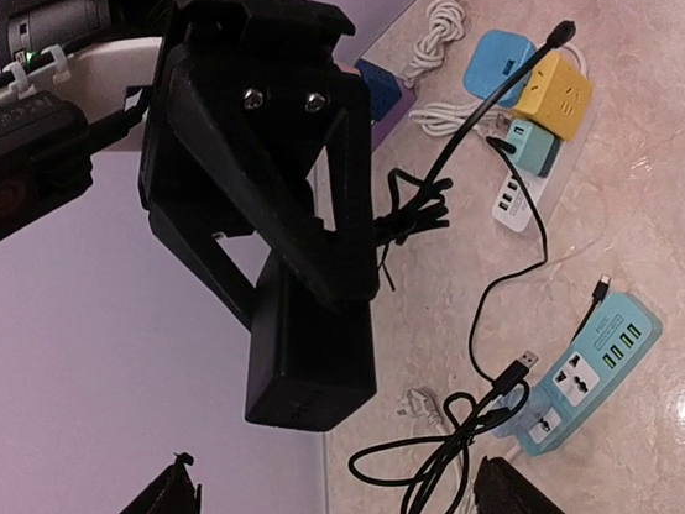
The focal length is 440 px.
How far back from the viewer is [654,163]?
30.0cm

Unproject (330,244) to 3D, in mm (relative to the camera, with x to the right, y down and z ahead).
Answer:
(-3, -3, 114)

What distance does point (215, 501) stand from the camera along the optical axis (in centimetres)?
57.8

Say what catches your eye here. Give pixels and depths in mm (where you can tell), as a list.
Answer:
- looped black USB cable (465, 429)
- black cord (477, 120)
- black power-adapter block (310, 355): 105 mm

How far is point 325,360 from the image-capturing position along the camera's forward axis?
0.107 metres

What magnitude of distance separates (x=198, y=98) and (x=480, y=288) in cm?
40.4

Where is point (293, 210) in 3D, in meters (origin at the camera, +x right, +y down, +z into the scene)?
(-0.013, -0.012, 0.112)

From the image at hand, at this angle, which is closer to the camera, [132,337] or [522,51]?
[522,51]

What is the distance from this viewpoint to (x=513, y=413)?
0.282 m

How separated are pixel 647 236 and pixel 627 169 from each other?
63mm

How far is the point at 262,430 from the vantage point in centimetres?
65.9

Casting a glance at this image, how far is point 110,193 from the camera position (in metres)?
0.642

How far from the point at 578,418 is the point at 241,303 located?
306 mm

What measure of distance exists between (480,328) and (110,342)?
50.8 cm

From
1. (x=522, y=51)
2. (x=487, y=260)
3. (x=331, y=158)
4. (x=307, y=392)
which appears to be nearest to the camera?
(x=307, y=392)

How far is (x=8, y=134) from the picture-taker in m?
0.094

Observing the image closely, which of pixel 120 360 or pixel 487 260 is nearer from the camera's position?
pixel 487 260

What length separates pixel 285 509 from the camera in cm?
62.9
